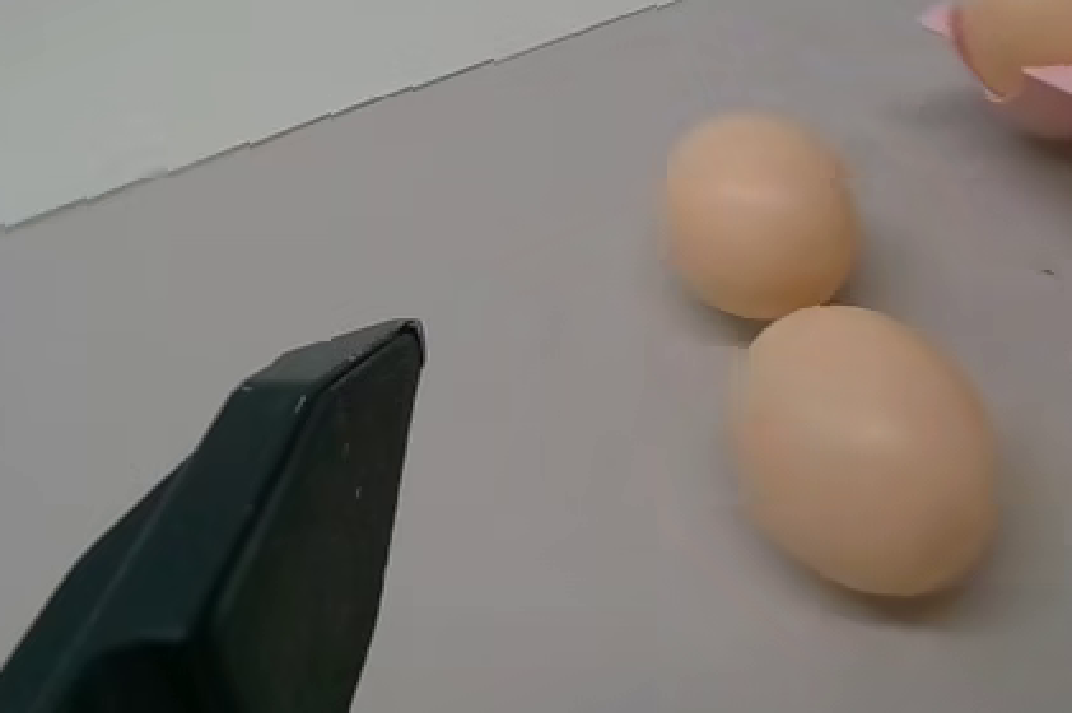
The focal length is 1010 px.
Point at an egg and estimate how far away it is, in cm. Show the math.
Position in the image: (864, 441)
Edge pixels: (858, 308), (868, 593)
Apparent span = √((868 - 858)² + (593 - 308)²) = 285 px
Actual span ≈ 4.3 cm
Depth = focal length · actual span / apparent span = 1010 · 4.3 / 285 = 15.2 cm
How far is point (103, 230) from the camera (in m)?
0.294
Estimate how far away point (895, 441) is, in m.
0.141
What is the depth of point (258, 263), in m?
0.262
